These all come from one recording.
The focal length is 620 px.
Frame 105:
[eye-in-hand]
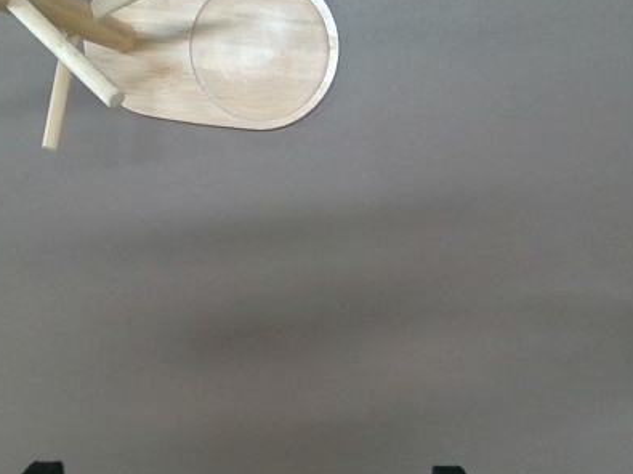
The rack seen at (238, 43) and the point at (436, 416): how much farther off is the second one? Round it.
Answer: By about 9 centimetres.
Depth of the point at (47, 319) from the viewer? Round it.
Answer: It's about 58 centimetres away.
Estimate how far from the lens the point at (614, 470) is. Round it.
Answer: About 64 centimetres.
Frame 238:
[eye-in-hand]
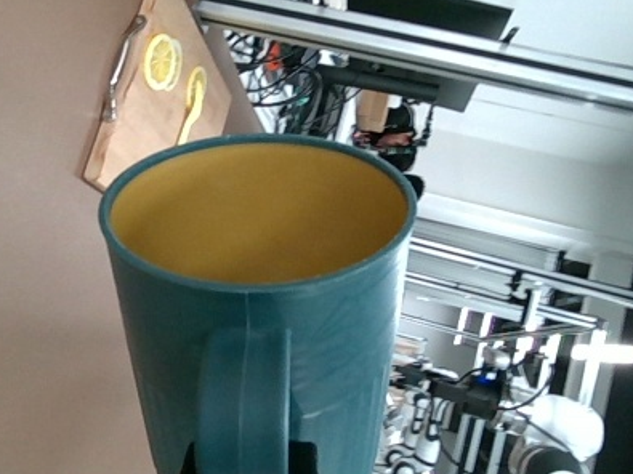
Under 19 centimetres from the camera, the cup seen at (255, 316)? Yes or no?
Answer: Yes.
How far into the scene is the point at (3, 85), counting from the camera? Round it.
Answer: Estimated at 46 centimetres.
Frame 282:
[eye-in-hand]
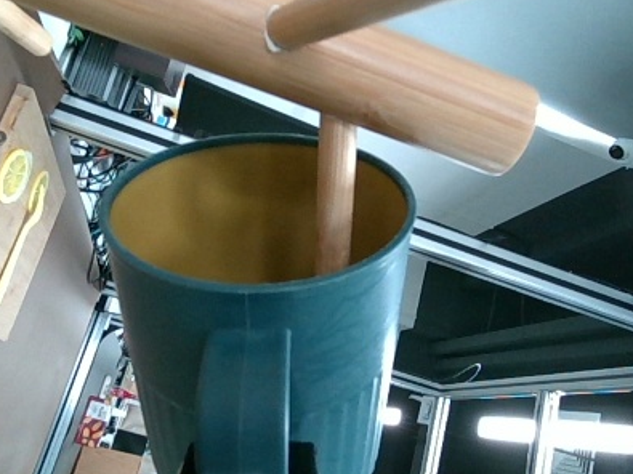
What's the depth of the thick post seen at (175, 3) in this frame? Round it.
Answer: Its depth is about 13 centimetres.
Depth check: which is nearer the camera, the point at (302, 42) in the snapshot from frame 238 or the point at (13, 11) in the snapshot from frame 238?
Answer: The point at (13, 11) in the snapshot from frame 238 is nearer.
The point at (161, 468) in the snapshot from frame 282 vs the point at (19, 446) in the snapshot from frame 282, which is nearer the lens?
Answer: The point at (161, 468) in the snapshot from frame 282, it seems.
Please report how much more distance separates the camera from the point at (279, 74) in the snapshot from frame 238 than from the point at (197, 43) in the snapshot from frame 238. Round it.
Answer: Roughly 43 centimetres farther from the camera.
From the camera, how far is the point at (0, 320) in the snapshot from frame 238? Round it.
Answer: That's 53 centimetres.
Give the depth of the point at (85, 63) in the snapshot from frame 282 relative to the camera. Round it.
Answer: 80 centimetres, roughly.
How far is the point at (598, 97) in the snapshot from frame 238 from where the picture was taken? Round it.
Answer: Somewhere near 70 centimetres.
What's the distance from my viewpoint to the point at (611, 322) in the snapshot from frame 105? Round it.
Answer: It's about 61 centimetres away.
